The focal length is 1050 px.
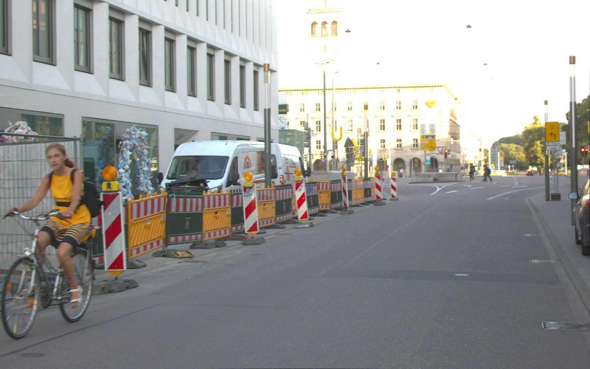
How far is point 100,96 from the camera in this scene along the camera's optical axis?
3061 centimetres

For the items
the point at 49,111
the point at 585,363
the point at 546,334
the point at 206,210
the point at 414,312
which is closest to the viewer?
the point at 585,363

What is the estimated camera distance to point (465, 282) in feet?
47.9

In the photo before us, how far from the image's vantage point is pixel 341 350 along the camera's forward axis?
8.92 metres

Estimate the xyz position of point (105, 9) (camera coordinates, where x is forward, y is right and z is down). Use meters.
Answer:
(31.47, -5.59, -5.07)

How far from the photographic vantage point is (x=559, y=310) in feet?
39.2

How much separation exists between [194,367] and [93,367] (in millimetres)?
751

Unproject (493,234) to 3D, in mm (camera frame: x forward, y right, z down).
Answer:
(24718, 4713, 1243)

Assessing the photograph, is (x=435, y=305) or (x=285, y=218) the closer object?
(x=435, y=305)

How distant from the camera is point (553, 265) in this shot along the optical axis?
17.4 metres

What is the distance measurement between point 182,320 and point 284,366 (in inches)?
101

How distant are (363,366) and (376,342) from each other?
4.02ft

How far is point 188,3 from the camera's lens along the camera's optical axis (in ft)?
129

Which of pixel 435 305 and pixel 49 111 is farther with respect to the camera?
pixel 49 111

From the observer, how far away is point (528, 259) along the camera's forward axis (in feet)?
60.7

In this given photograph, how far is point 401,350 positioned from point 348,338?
2.33 ft

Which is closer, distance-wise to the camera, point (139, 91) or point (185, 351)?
point (185, 351)

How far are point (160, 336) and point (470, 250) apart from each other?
11.7 metres

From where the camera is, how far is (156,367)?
26.2 feet

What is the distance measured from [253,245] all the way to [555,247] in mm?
6123

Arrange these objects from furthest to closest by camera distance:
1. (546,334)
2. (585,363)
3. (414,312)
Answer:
(414,312)
(546,334)
(585,363)

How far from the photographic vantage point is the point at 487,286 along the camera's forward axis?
558 inches

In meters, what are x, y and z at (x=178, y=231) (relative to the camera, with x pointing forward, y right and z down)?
(19.13, -2.09, 0.92)
